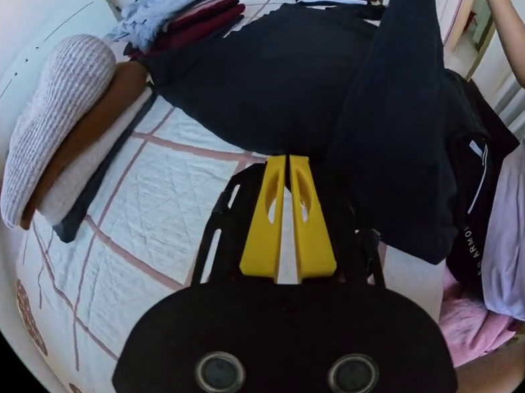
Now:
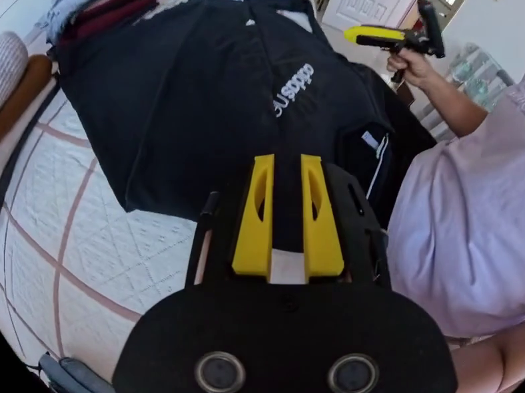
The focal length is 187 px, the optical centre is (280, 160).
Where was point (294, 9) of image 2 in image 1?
[376, 17]
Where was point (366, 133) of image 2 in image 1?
[472, 142]
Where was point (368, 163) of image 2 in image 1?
[476, 168]
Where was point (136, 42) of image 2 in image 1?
[241, 52]
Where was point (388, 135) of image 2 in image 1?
[485, 141]
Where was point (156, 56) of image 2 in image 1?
[275, 66]
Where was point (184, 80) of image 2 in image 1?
[319, 91]
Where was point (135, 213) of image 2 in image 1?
hidden
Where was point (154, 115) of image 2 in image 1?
[303, 125]
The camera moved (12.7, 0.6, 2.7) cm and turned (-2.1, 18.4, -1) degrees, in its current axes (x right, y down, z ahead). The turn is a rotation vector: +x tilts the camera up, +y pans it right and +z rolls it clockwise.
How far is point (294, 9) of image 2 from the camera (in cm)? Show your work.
Match in image 1: (376, 17)
Lens distortion: too large to triangulate
Depth ≈ 52.6 cm
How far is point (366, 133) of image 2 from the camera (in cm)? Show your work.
Match in image 1: (472, 142)
Lens distortion: too large to triangulate
Depth ≈ 35.2 cm
